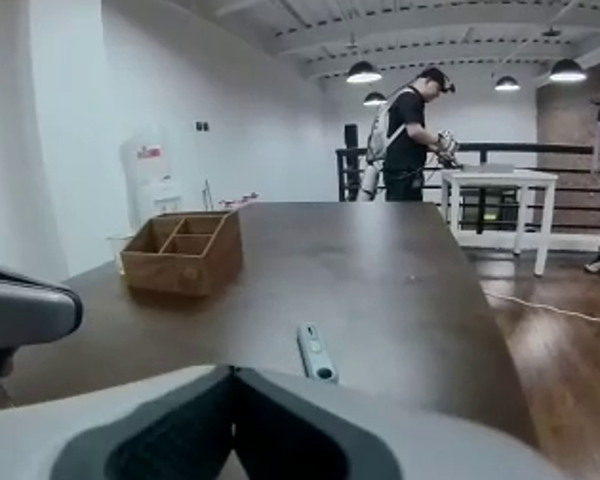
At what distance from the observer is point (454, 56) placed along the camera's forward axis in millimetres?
4487

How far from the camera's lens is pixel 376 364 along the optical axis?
291 mm

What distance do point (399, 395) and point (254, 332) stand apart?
0.182 meters

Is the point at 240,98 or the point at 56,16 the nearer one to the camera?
the point at 56,16

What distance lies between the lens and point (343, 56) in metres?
4.967

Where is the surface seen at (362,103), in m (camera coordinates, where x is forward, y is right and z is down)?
(5.516, 1.337, -2.695)

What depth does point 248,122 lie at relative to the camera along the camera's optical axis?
3317 millimetres

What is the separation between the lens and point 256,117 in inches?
136.22

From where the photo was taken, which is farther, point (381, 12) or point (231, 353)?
point (381, 12)

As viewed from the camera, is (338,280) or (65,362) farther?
(338,280)

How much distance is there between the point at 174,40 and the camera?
206.7 centimetres

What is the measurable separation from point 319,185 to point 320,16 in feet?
10.245

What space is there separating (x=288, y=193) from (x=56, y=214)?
357.5 centimetres

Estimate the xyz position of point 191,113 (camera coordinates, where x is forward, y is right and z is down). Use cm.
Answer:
(239.0, -97.6, -119.4)

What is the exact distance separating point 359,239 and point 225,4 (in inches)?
116.96

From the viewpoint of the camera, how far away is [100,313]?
1.225 ft

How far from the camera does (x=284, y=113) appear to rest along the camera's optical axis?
4.237 m

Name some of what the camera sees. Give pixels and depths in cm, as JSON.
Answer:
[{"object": "knife", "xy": [320, 353], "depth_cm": 28.8}]
